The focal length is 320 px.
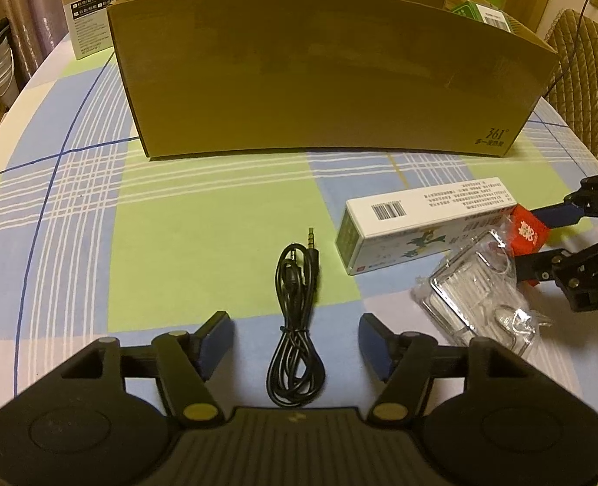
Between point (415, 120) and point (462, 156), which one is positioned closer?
point (415, 120)

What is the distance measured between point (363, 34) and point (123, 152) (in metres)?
0.202

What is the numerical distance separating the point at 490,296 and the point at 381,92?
151mm

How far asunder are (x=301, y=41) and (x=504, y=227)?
0.567 feet

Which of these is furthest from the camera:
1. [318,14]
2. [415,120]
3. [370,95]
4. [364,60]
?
[415,120]

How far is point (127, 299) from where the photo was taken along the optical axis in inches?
6.58

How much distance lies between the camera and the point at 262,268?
18.8 cm

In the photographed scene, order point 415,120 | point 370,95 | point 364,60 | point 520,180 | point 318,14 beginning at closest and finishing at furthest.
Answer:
point 318,14, point 364,60, point 370,95, point 415,120, point 520,180

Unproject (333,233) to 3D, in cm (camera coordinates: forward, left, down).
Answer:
(20.6, -2.2, -0.6)

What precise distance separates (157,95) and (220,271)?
0.121 metres

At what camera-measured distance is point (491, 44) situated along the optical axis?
164 millimetres

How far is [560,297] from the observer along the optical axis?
19.0 cm

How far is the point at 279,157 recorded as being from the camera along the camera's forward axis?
0.239 m

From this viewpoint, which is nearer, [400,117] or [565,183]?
[400,117]

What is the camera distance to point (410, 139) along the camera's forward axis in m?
0.244

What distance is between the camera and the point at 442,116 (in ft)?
0.736

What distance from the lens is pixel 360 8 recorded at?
0.146m

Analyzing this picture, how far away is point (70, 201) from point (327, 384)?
0.721 ft

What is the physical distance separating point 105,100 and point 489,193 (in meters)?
0.359

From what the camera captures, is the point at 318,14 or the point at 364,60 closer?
the point at 318,14

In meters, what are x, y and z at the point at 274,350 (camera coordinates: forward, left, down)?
(0.160, 0.013, 0.055)

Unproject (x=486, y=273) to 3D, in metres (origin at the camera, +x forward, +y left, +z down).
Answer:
(0.170, -0.112, 0.018)

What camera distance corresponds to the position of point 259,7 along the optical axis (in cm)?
14.1
